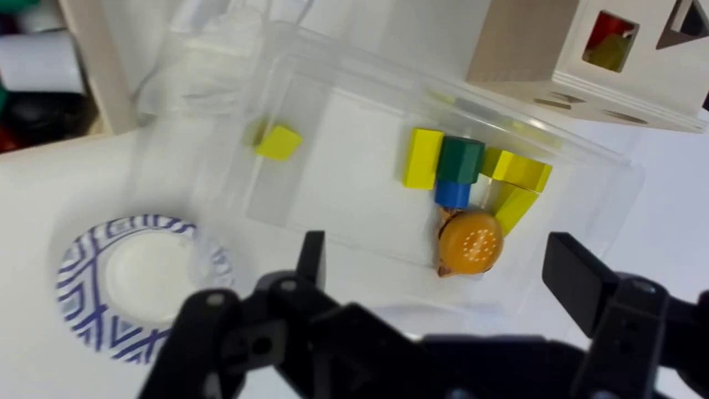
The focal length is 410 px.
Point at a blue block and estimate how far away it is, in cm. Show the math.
Location: (451, 192)
Edge pixels: (435, 192), (469, 197)
Span in the image = sqrt((469 - 435)**2 + (197 - 192)**2) = 34 px
Physical span ~ 3.4 cm
Depth = focal length * physical span / span in the image = 410 * 3.4 / 34 = 41.0 cm
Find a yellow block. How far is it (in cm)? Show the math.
Location: (427, 139)
Edge pixels: (416, 188), (428, 130)
Span in the image = sqrt((428 - 416)**2 + (188 - 130)**2) = 59 px
Physical span ~ 6.0 cm
Depth = focal length * physical span / span in the image = 410 * 6.0 / 59 = 41.7 cm
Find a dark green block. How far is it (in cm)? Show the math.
Location: (461, 157)
Edge pixels: (456, 182), (465, 138)
Span in the image = sqrt((465 - 456)**2 + (182 - 138)**2) = 45 px
Physical span ~ 4.3 cm
Depth = focal length * physical span / span in the image = 410 * 4.3 / 45 = 39.2 cm
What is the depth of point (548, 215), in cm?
46.6
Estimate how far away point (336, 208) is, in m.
0.422
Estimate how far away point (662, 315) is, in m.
0.099
